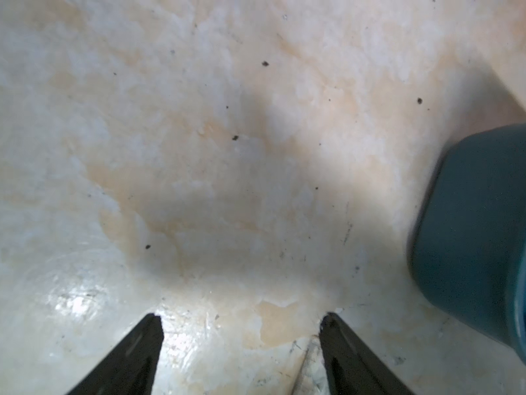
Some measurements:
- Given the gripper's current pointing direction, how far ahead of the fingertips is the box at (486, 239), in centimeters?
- approx. 4.9 centimeters
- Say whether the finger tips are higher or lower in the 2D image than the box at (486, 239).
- lower
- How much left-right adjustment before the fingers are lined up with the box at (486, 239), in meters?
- right 0.150 meters
